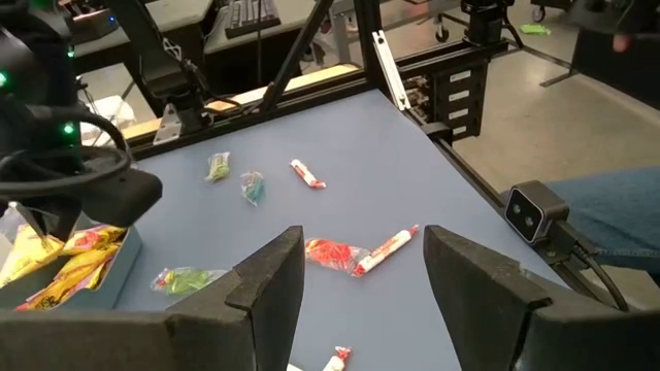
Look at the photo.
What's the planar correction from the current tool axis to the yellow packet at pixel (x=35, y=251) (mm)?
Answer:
left 335 millimeters, then down 132 millimeters
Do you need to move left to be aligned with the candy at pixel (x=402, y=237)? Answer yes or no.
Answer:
no
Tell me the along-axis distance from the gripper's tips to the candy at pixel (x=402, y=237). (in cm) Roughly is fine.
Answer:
approximately 22 centimeters
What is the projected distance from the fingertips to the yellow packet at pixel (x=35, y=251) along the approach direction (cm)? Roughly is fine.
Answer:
approximately 22 centimeters
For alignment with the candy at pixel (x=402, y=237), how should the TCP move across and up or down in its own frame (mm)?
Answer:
right 62 millimeters, then down 112 millimeters
